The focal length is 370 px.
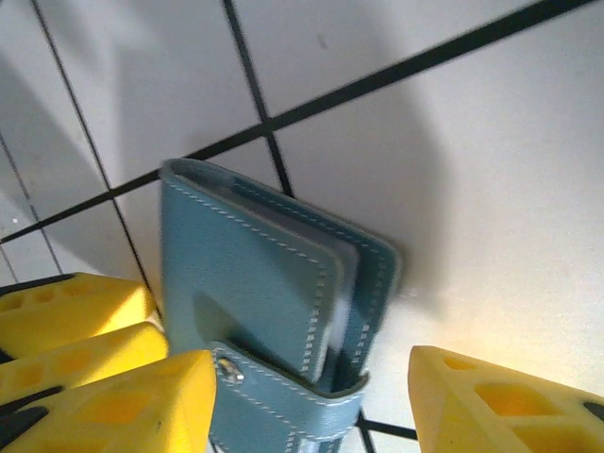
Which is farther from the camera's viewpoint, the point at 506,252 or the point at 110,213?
the point at 110,213

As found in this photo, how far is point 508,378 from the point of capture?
0.071 metres

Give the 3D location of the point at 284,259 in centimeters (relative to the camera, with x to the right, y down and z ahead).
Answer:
(-0.4, 0.7, 9.3)

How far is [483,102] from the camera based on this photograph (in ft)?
0.242

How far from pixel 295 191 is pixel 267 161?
0.041 feet

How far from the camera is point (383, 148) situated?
0.291ft

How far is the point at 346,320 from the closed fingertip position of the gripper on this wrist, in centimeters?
1.5

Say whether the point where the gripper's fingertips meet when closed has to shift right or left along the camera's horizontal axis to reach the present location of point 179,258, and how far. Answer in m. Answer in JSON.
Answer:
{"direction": "left", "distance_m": 0.042}

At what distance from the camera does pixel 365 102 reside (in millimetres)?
88

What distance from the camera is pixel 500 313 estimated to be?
0.280 ft

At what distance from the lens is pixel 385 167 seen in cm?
9.0

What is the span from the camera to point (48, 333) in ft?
0.496

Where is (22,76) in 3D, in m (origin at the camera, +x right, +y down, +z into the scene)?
(-0.137, -0.075, 0.181)

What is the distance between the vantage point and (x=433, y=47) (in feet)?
0.248

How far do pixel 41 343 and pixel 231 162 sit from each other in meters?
0.113

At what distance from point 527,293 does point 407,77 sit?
0.176ft

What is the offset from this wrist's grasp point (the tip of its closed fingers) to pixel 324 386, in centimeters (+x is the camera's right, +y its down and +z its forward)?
(0.4, 0.9, 1.0)

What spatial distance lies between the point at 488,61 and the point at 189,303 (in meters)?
0.108

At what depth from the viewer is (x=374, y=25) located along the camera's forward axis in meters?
0.081

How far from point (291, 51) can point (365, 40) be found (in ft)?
0.068

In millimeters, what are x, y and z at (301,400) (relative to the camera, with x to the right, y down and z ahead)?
(0, 47, 103)

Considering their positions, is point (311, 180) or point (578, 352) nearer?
point (578, 352)

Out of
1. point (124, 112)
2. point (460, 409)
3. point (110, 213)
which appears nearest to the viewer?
point (460, 409)

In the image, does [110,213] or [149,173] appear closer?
[149,173]

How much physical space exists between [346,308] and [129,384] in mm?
52

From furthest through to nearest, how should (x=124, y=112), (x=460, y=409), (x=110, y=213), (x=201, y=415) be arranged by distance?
1. (x=110, y=213)
2. (x=124, y=112)
3. (x=201, y=415)
4. (x=460, y=409)

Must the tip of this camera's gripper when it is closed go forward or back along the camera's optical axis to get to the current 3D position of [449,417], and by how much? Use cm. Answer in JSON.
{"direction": "back", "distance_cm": 2.5}
